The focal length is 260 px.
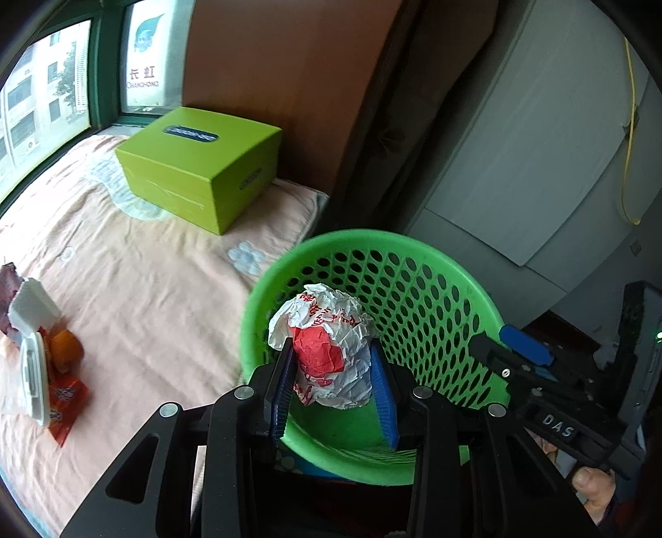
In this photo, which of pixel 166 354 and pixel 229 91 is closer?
pixel 166 354

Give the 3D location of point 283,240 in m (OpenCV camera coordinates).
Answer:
(-0.058, -0.051, 0.308)

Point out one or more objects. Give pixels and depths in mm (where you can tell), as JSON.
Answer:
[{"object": "green perforated trash basket", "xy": [435, 257], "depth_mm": 300}, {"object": "peach sheet", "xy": [145, 282], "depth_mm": 228}, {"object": "brown headboard panel", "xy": [290, 75], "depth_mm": 254}, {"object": "window", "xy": [45, 95]}, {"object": "lime green box", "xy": [199, 166], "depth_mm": 225}]

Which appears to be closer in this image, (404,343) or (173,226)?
(173,226)

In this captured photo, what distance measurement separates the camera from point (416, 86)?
44.4cm

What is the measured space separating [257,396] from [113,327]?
0.753ft

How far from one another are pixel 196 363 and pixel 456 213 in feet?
2.08

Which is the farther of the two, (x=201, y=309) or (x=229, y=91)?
(x=229, y=91)

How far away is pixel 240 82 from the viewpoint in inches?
10.56

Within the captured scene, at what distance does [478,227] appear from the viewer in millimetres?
582

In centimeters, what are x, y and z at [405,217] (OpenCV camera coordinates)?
(21.0, -17.8, 67.9)

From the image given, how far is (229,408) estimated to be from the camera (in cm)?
6.6

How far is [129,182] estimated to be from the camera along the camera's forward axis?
0.28 meters

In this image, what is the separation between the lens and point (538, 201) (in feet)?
1.50

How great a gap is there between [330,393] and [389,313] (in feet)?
0.95

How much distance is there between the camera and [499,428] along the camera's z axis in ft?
0.18

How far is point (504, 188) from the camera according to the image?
47.8 cm

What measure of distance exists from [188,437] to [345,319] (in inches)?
3.15
